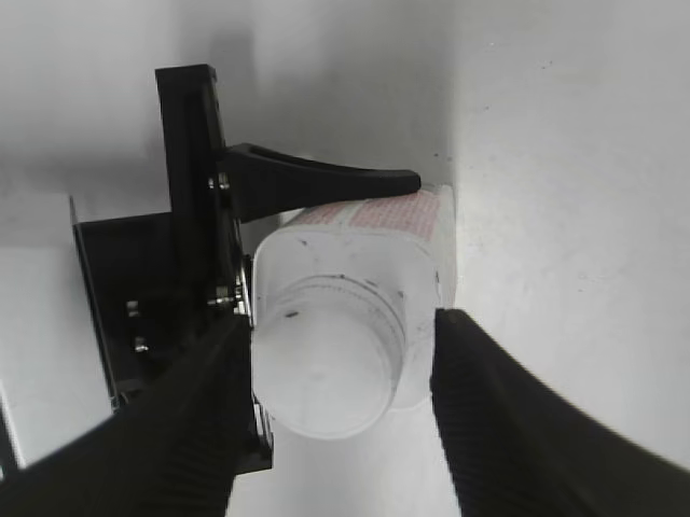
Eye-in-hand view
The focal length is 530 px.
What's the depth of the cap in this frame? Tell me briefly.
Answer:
Along the camera's viewing axis, the cap is 4.8in out.
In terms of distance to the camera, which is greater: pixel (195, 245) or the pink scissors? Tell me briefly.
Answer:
I can't see the pink scissors here.
